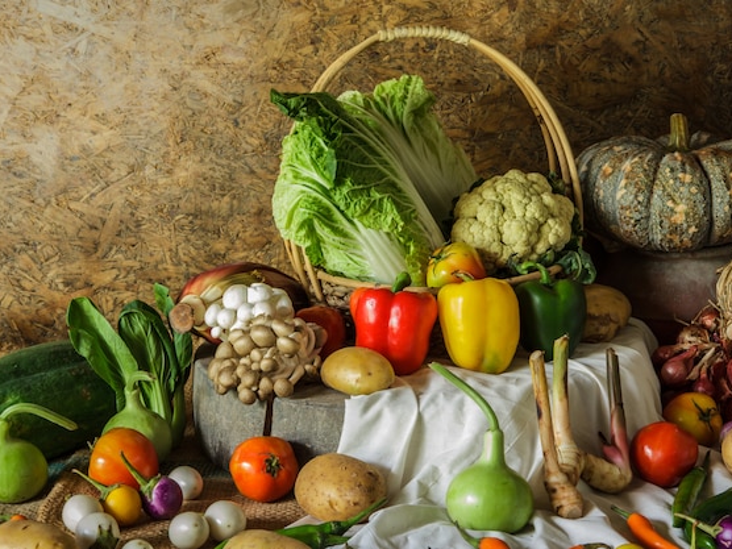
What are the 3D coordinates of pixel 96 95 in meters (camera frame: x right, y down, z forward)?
(-1.07, -0.71, 3.78)

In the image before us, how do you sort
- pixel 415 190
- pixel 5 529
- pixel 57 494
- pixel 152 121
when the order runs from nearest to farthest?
1. pixel 5 529
2. pixel 57 494
3. pixel 415 190
4. pixel 152 121

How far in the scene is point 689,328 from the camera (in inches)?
129

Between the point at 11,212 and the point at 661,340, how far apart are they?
2.63m

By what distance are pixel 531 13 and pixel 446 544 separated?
2.40 m

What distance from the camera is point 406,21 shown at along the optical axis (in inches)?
152

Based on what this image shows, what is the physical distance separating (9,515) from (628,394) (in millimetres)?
1848

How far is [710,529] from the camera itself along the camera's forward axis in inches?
88.1

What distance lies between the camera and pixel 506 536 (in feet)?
7.66

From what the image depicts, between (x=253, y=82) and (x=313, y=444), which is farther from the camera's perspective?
(x=253, y=82)

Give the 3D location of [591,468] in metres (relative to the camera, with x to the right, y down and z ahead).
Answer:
(0.63, 0.54, 2.61)

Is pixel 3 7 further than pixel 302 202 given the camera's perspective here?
Yes

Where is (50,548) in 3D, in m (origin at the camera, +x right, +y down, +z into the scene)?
(-0.71, 0.62, 2.13)

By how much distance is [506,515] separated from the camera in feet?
7.68

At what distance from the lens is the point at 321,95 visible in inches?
122

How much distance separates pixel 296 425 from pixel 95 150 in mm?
1687

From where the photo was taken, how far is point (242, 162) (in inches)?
154

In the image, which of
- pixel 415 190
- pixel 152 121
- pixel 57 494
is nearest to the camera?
pixel 57 494

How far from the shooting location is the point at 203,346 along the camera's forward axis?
10.6 feet

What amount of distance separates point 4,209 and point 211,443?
5.10 feet

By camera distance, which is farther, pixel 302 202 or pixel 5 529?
pixel 302 202

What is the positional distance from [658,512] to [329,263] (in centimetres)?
135

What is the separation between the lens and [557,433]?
2.60 m
